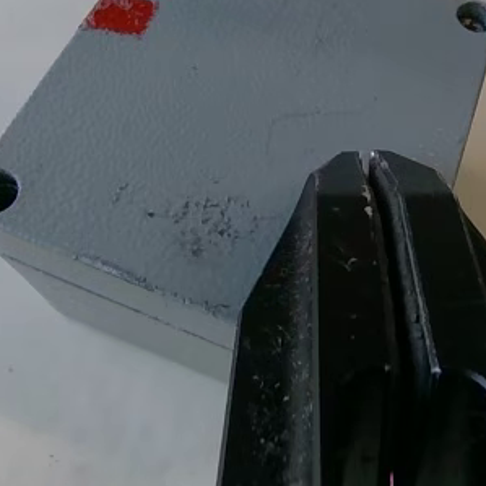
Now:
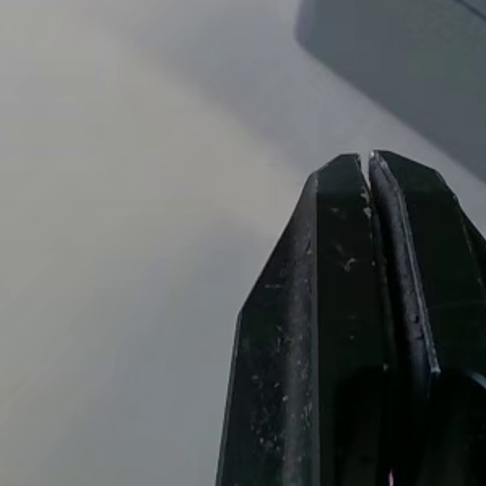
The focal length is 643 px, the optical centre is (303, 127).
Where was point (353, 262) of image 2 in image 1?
on the gripper
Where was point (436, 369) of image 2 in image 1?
on the gripper
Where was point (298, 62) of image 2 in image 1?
[61, 336]
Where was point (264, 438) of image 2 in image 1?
on the gripper
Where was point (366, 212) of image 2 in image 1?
on the gripper
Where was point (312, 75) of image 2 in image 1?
[78, 345]
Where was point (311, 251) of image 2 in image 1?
on the gripper
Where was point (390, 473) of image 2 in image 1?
on the gripper
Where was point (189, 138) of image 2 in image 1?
out of view
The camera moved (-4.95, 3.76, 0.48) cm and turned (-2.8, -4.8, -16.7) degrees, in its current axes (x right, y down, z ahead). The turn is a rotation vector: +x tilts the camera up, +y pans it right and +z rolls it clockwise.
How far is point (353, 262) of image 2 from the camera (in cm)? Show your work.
Same point in image 1: it moves with the camera, so can't triangulate
Estimated depth ≈ 6.7 cm
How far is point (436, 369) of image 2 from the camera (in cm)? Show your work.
Same point in image 1: it moves with the camera, so can't triangulate
Estimated depth ≈ 5.7 cm
